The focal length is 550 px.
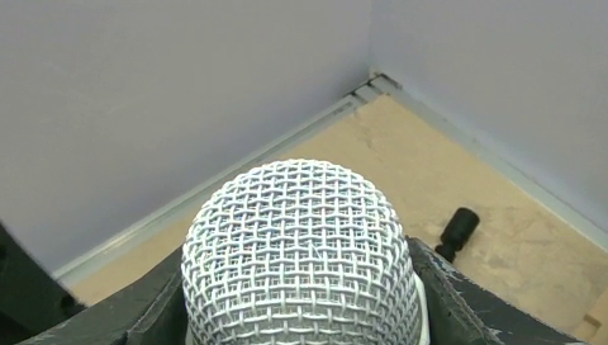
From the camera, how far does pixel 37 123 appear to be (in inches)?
21.48

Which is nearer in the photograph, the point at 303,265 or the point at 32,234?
the point at 303,265

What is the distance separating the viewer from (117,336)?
8.0cm

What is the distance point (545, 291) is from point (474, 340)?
514 millimetres

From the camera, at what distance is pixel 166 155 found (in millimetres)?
667

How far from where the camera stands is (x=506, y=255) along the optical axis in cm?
57.4

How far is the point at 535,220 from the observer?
600 mm

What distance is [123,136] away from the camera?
614 mm

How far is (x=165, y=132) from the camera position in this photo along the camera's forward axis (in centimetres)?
64.7

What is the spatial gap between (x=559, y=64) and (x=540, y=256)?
0.648 ft

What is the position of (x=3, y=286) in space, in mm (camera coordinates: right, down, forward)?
(-83, 31, 151)

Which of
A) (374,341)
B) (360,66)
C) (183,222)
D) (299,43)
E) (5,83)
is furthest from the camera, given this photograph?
(360,66)

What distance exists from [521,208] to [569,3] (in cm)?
22.4

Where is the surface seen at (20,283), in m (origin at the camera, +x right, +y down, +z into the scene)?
(-0.082, 0.032, 0.159)

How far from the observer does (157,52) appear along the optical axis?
0.58 metres

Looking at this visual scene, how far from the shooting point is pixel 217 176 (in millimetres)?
722

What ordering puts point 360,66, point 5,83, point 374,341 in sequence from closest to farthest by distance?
point 374,341 → point 5,83 → point 360,66

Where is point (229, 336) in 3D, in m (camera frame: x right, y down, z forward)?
(-0.013, 0.030, 0.100)

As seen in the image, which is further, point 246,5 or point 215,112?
point 215,112

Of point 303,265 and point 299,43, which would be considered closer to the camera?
point 303,265

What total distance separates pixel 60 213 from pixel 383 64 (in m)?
0.47

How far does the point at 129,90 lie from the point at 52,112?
81mm

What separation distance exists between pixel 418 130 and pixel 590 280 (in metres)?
0.27
